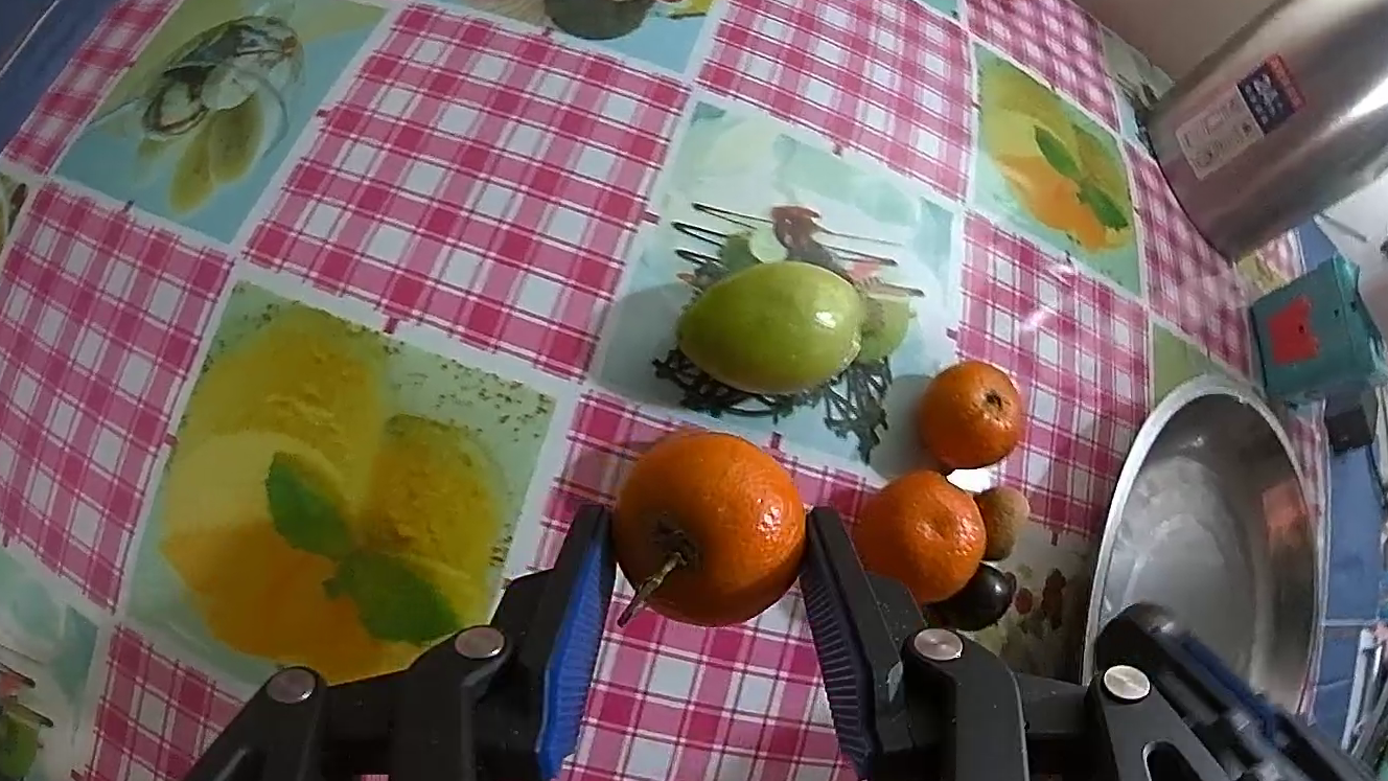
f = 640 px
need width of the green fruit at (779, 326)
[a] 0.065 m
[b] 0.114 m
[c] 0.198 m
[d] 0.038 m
d
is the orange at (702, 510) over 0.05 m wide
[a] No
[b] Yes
a
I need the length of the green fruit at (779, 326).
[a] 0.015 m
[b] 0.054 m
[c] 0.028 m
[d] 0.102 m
b
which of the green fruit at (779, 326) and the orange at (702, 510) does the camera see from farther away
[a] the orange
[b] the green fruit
b
